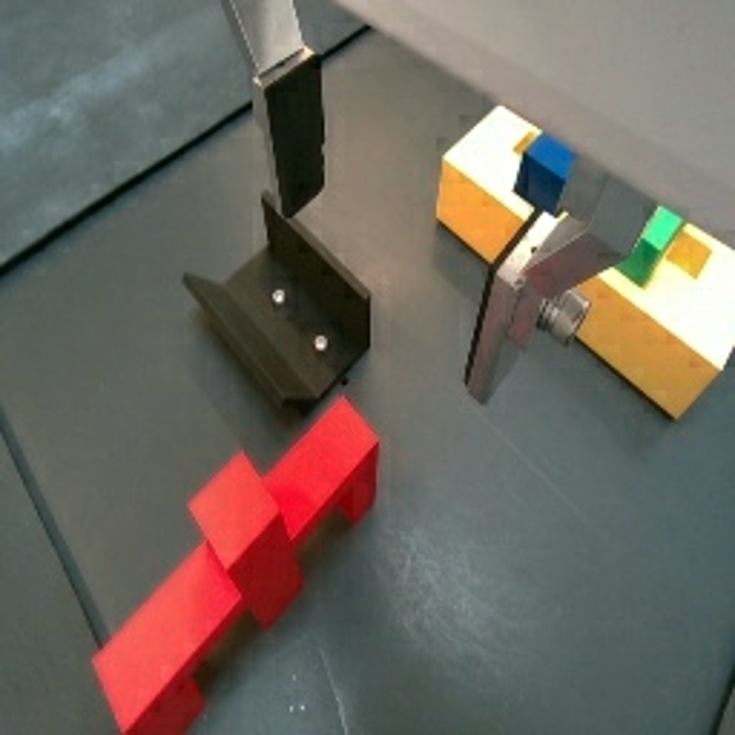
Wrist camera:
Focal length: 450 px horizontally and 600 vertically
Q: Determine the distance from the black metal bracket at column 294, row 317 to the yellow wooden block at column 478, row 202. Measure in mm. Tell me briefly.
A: It comes to 168 millimeters.
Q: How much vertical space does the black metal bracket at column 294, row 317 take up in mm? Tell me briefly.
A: Its top is 46 millimeters up.
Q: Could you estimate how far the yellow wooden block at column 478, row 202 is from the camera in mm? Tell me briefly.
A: Close to 372 millimeters.
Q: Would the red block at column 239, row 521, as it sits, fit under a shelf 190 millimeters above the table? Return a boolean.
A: True
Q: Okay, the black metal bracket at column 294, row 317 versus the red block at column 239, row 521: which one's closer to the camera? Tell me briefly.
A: That would be the red block.
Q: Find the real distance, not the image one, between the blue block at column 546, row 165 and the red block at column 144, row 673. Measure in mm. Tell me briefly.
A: ~346 millimeters
